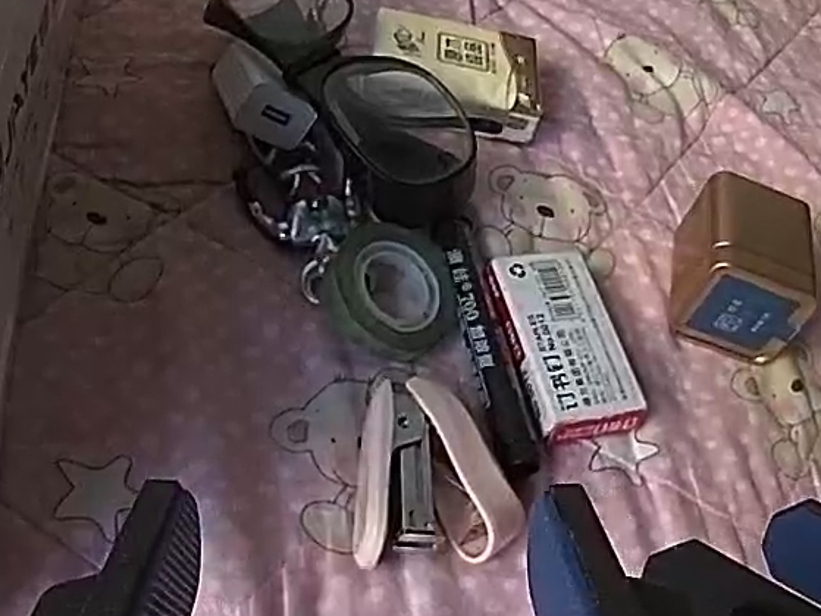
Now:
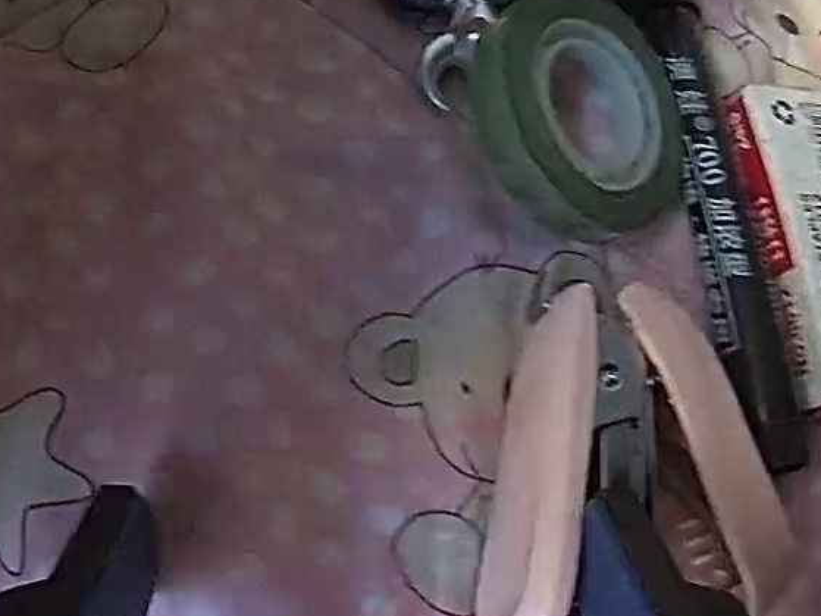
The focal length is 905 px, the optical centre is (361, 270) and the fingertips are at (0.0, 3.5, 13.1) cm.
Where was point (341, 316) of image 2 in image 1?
[266, 411]
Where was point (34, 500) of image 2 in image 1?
[120, 508]
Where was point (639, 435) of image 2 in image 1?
[420, 454]
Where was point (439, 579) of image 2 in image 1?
[327, 534]
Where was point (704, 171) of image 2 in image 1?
[467, 312]
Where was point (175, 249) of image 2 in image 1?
[179, 385]
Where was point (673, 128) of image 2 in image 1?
[449, 291]
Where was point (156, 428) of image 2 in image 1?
[177, 469]
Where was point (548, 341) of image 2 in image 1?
[371, 414]
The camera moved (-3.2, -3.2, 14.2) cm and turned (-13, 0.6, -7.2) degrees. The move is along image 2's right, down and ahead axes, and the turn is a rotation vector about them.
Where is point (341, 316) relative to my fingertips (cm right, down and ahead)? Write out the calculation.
Match in image 1: (266, 411)
Lens distortion: small
With the camera's turn undone = (266, 411) rotated by (13, -0.6, 7.2) degrees = (253, 191)
Disparity in y = 191 − 316 = -125 px
Pixels from centre = 191 − 270 = -79 px
Depth = (focal length × move down − pixels from centre × move ahead) / disparity = (905 × (-3.2) − (-79) × 14.2) / (-125) = (-2896 − (-1121.8)) / (-125) = -1774.2 / (-125) = 14.2 cm
Right of the camera = (x − centre x) × depth / focal length = (341 − 361) × 14.2 / 905 = -0.3 cm
Down from the camera = (y − centre y) × depth / focal length = (316 − 270) × 14.2 / 905 = 0.7 cm
Offset = (right, down, depth) − fingertips = (-0.3, 0.7, 14.2) − (0.0, 3.5, 13.1) = (-0.3, -2.8, 1.1) cm
Between the fingers? no
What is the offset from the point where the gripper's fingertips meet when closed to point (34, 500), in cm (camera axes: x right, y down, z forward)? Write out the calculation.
Match in image 1: (120, 508)
Lens distortion: noticeable, but triangulation still works here
With the camera's turn undone = (120, 508) rotated by (13, -0.6, 7.2) degrees = (102, 267)
Disparity in y = 267 − 500 = -233 px
Pixels from centre = 267 − 270 = -3 px
Depth = (focal length × move down − pixels from centre × move ahead) / disparity = (905 × (-3.2) − (-3) × 14.2) / (-233) = (-2896 − (-42.6)) / (-233) = -2853.4 / (-233) = 12.2 cm
Right of the camera ≈ -4.8 cm
Down from the camera ≈ 3.4 cm
Offset = (right, down, depth) − fingertips = (-4.8, 3.4, 12.2) − (0.0, 3.5, 13.1) = (-4.8, -0.1, -0.9) cm
Between the fingers? maybe
